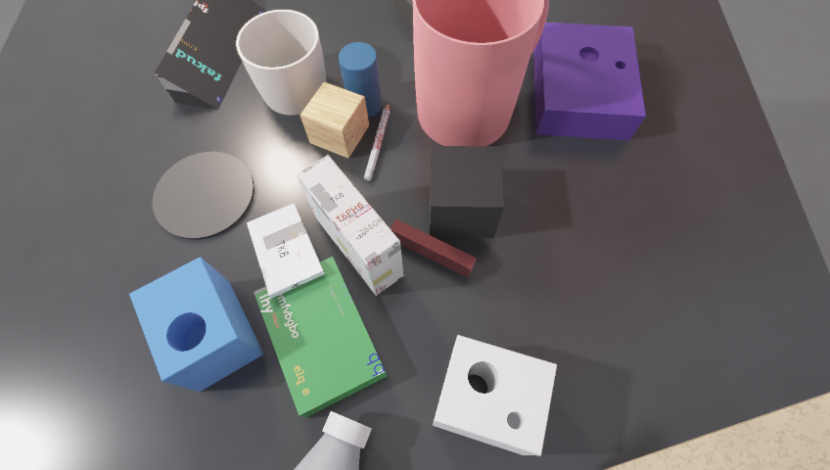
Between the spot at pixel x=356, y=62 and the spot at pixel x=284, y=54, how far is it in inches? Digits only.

4

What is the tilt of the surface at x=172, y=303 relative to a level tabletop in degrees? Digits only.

0

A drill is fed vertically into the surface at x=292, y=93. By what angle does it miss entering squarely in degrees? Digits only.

86

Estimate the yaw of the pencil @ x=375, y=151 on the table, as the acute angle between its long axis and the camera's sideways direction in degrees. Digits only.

79

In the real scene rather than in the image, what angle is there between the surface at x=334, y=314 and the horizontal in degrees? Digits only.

0

